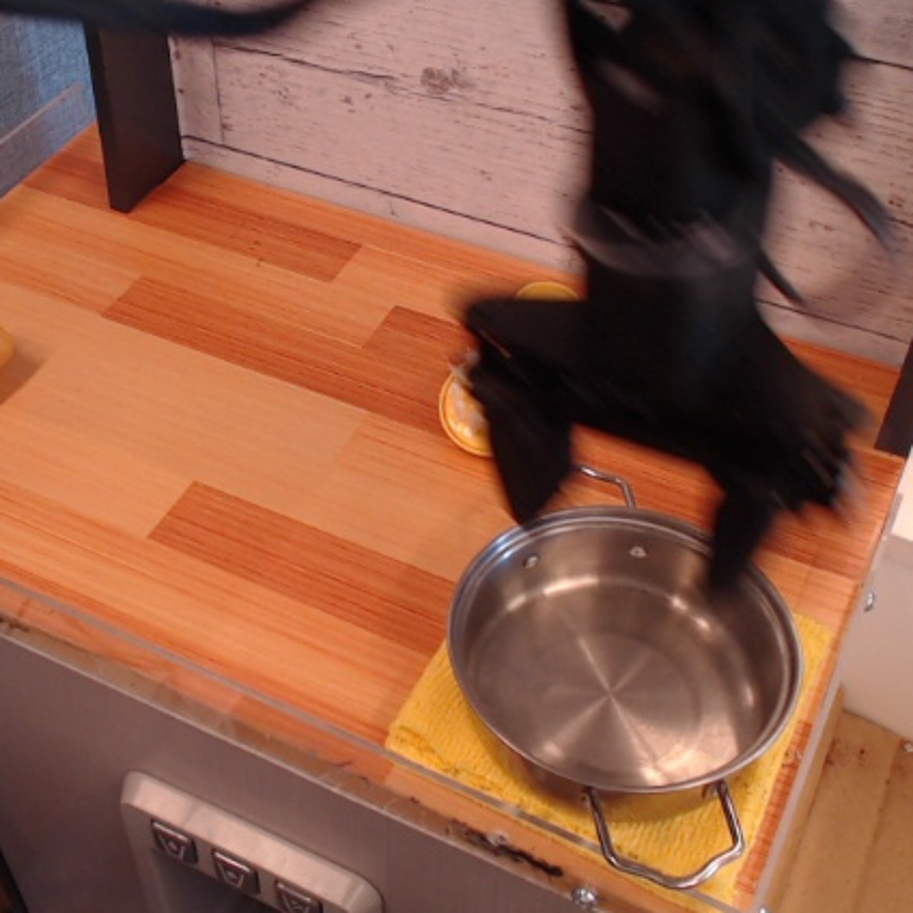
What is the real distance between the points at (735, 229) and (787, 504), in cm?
7.6
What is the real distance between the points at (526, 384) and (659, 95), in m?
0.098
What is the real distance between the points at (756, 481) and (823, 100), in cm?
8.5
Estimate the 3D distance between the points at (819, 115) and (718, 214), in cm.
2.7
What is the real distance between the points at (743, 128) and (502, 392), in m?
0.102
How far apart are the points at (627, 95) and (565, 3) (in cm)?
2.2
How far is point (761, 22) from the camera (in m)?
0.227
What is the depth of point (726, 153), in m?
0.256
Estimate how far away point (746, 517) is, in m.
0.303
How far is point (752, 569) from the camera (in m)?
0.317
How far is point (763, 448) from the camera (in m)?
0.298
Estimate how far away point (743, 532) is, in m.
0.307
